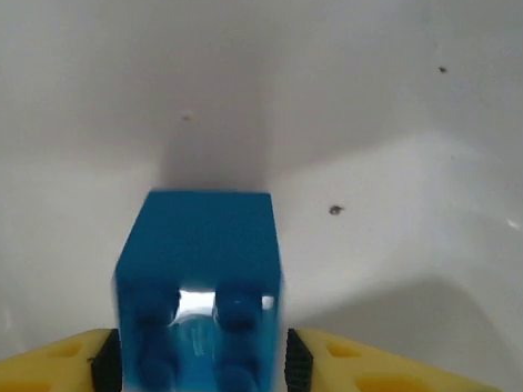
1. fingers -> the blue lego at (200, 298): lateral, vertical, depth (mm)?
left: 1 mm, up: 18 mm, back: 4 mm
